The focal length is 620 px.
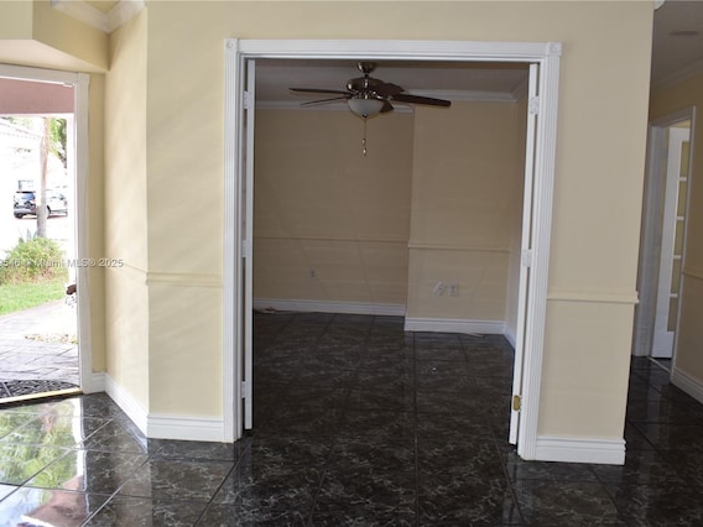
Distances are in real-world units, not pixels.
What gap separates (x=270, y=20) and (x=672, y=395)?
3528 millimetres

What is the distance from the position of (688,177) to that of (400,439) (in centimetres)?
288

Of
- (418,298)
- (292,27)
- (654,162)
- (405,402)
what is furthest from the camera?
(418,298)

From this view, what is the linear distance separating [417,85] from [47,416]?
3.97 meters

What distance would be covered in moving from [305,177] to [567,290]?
4.28 metres

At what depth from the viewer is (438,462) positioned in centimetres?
308

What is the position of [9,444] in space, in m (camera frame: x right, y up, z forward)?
(-1.72, -0.91, 3.16)

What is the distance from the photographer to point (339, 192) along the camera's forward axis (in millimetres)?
6854

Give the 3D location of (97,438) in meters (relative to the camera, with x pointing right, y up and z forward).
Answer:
(-1.33, -0.91, 3.27)

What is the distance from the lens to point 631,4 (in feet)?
9.48

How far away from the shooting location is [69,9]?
3.23 meters

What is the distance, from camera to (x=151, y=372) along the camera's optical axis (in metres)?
3.30

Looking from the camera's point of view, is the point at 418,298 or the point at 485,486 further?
the point at 418,298

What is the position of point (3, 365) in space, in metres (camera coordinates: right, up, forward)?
(-2.43, -0.71, 4.38)

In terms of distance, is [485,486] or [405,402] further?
[405,402]

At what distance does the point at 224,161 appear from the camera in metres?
3.13

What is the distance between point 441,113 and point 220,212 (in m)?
3.31

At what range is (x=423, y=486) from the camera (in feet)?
9.23

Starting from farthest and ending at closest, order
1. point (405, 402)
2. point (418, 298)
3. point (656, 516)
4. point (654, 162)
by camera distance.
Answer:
1. point (418, 298)
2. point (654, 162)
3. point (405, 402)
4. point (656, 516)

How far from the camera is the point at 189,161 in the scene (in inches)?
124

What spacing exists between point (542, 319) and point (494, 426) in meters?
0.85

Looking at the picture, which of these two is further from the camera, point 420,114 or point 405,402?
point 420,114

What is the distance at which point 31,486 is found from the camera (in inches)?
107
